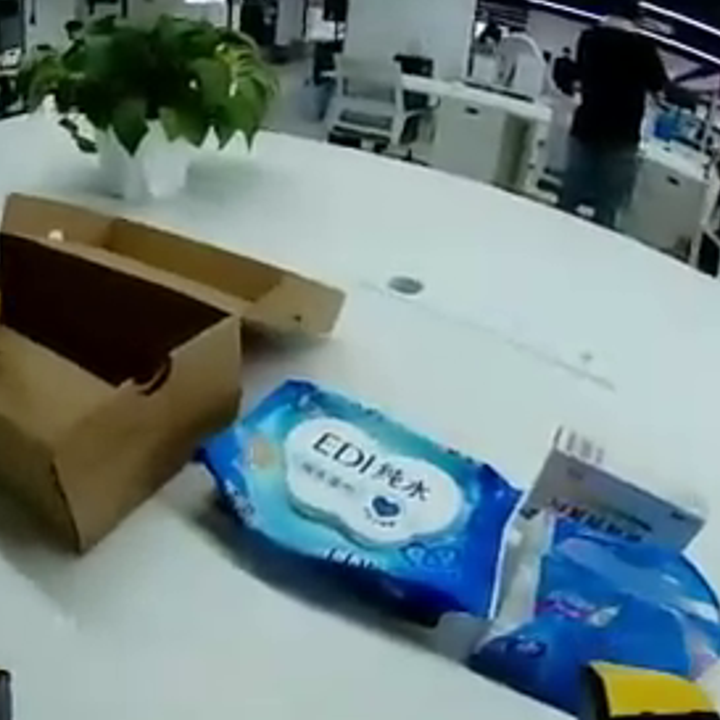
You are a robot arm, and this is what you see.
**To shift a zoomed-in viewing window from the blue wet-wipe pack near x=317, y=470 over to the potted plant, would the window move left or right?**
Left.

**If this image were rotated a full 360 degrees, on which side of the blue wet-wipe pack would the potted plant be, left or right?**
Left.

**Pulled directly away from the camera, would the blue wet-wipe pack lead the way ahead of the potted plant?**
No.

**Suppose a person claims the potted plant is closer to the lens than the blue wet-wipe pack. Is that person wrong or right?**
Wrong.

